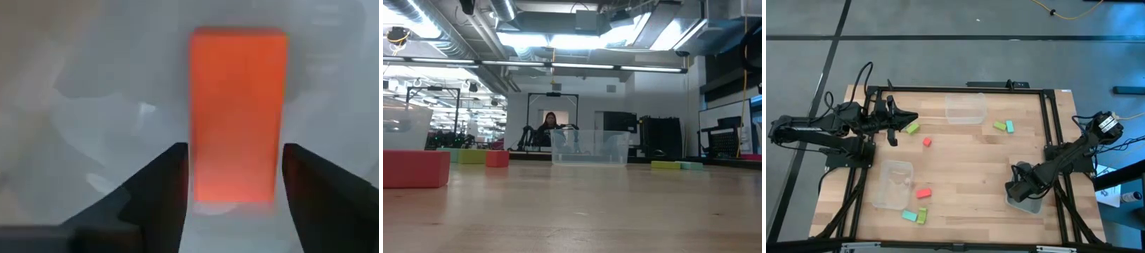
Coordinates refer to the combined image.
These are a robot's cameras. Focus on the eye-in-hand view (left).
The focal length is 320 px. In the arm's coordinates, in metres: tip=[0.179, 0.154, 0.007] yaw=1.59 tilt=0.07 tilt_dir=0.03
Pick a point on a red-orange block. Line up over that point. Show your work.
Red-orange block: pixel (238, 110)
Going straight down, the gripper lands at: (240, 153)
Gap right in the picture ≈ -0.002 m
Gap up in the picture ≈ 0.019 m
Picture right, in the arm's axes = (cos(yaw), sin(yaw)) = (cos(1.59), sin(1.59)) = (-0.019, 1.000)
Picture up, in the arm's axes = (-sin(yaw), cos(yaw)) = (-1.000, -0.019)
Move = gap right · picture right + gap up · picture up = -0.002 · (-0.019, 1.000) + 0.019 · (-1.000, -0.019) = (-0.019, -0.002) m
New position = tip + move = (0.179, 0.154) + (-0.019, -0.002) = (0.160, 0.152) m
Distance to move = √((-0.019)² + (-0.002)²) = 0.019 m
Lined up to begin with (within 0.02 m)? 0.019 < 0.02, so yes
